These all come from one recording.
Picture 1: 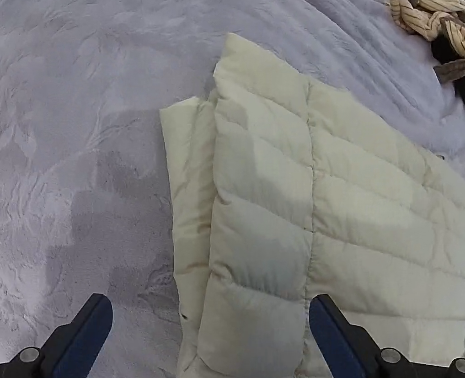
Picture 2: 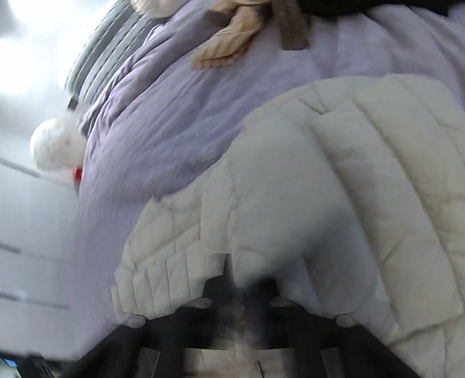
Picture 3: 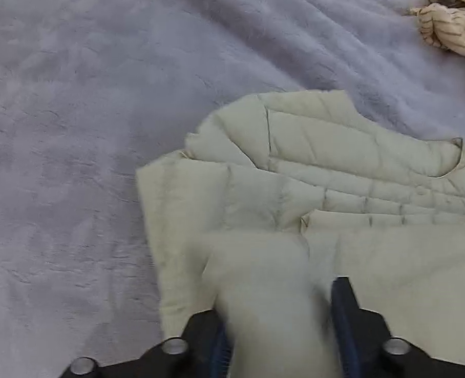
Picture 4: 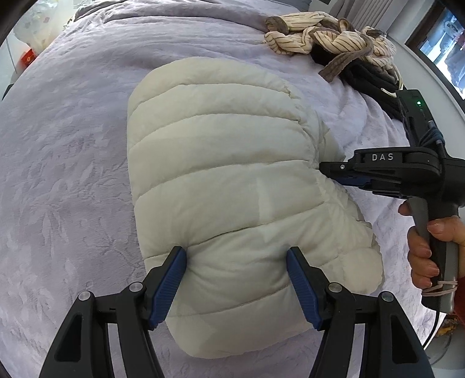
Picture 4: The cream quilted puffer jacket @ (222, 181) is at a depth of 128 millimeters.
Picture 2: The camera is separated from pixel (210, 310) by 80 millimeters.
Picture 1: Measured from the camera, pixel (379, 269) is 200 millimeters away.
